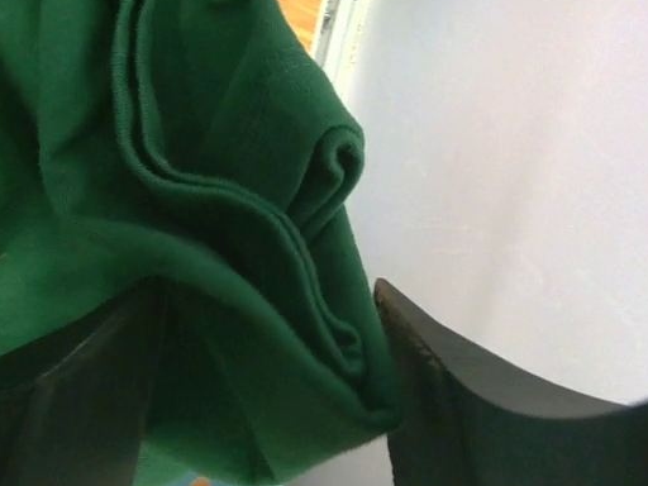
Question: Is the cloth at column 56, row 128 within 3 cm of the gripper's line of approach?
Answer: No.

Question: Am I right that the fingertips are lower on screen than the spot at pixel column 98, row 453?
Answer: No.

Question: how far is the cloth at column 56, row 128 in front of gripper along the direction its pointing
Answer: 1.6 cm.

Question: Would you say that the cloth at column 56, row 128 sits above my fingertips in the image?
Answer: Yes.

